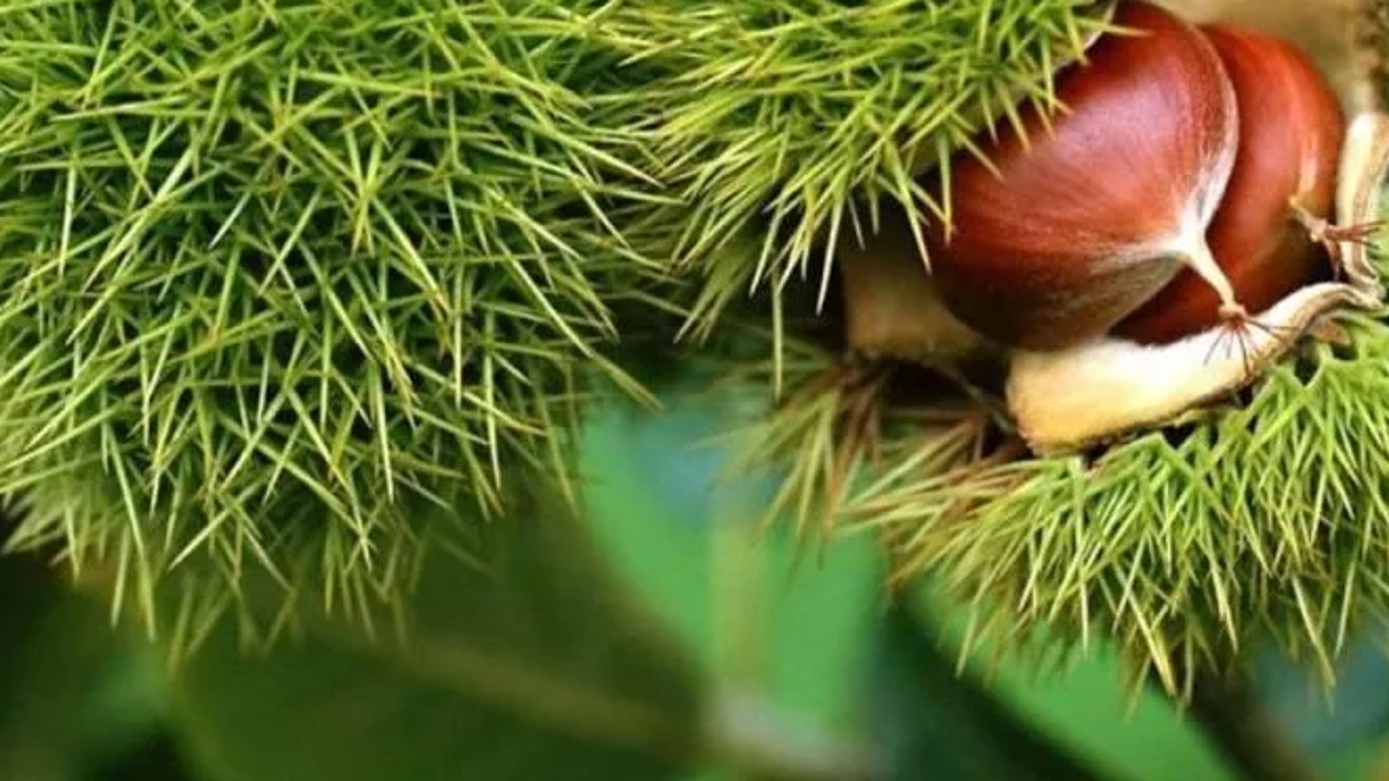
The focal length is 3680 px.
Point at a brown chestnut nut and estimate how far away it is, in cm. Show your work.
Pixel: (1091, 190)
Opposite edges: (975, 329), (1213, 49)
Span in the image = sqrt((1213 - 975)^2 + (329 - 49)^2) = 367 px
True span ≈ 2.6 cm
Distance from the camera = focal length * true span / span in the image = 3680 * 2.6 / 367 = 26.1 cm
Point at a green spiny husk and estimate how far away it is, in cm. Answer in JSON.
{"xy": [253, 133], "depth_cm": 24.4}
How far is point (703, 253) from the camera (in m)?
0.26
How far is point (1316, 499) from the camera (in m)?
0.25
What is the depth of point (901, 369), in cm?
26.9
